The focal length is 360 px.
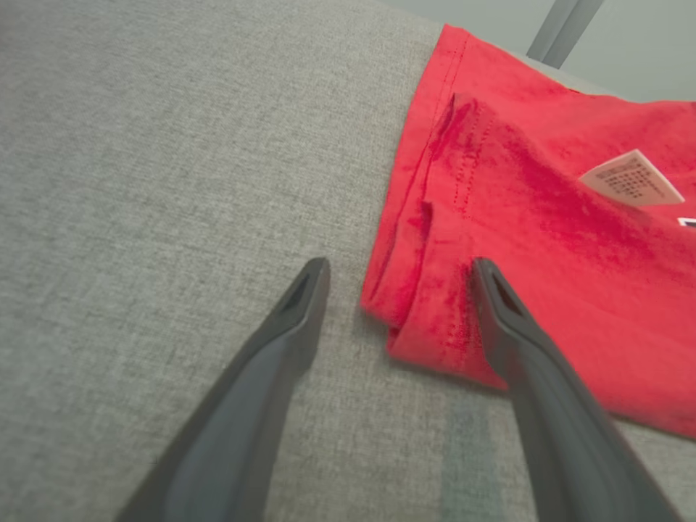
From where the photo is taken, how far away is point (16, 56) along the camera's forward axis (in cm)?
13.9

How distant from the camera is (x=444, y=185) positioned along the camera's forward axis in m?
0.131

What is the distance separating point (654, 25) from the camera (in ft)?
1.515

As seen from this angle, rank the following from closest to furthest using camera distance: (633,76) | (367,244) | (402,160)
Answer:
(367,244), (402,160), (633,76)

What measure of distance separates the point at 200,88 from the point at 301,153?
0.052 meters

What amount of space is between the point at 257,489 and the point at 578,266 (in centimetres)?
12.4

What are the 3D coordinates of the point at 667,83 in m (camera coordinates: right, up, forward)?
(0.542, 0.303, 0.514)

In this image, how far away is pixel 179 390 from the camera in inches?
3.46

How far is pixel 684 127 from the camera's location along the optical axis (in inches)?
6.95

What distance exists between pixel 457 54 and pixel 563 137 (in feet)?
0.276

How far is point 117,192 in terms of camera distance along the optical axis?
113 millimetres

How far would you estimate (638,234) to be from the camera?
0.125 metres

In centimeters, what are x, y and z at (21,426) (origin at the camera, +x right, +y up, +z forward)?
(-7.0, -3.5, 8.0)

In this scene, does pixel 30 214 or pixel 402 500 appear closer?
pixel 402 500

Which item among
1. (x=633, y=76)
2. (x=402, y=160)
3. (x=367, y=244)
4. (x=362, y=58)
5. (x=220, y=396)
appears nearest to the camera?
(x=220, y=396)

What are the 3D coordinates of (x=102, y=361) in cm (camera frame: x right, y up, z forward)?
(-5.8, -2.4, 8.9)

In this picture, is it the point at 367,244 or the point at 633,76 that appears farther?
the point at 633,76

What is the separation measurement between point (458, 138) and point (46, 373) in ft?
0.481

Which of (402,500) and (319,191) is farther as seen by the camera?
(319,191)

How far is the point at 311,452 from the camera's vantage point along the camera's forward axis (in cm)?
8.5

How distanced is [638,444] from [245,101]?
18.7 cm

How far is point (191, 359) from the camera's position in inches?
3.61

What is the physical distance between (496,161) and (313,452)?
0.395 ft
